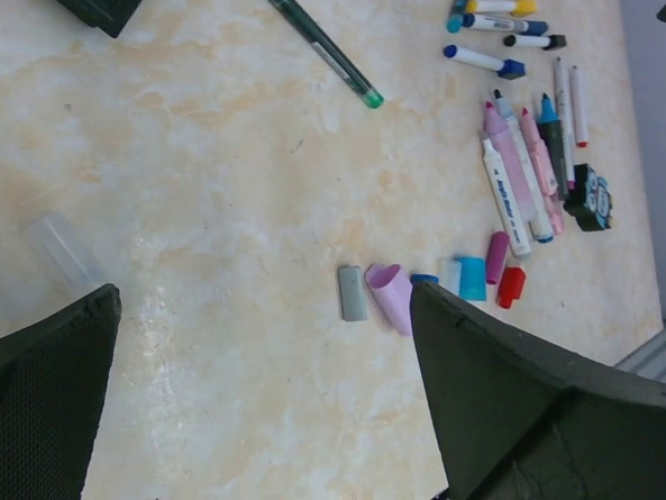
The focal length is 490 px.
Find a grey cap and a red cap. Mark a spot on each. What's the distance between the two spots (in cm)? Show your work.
Grey cap: pixel (353, 293), depth ≈ 27.3 cm
Red cap: pixel (510, 287), depth ≈ 37.5 cm
Difference across the image ≈ 14.1 cm
Depth difference = 37.5 - 27.3 = 10.2 cm
Distance = sqrt(difference across the image^2 + depth difference^2) = sqrt(14.1^2 + 10.2^2) = 17.4 cm
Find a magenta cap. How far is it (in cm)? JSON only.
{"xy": [496, 256], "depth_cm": 36.9}
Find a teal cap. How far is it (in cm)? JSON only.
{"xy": [470, 278], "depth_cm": 33.8}
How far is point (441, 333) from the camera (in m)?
0.122
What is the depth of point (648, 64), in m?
0.640
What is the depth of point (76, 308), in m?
0.120
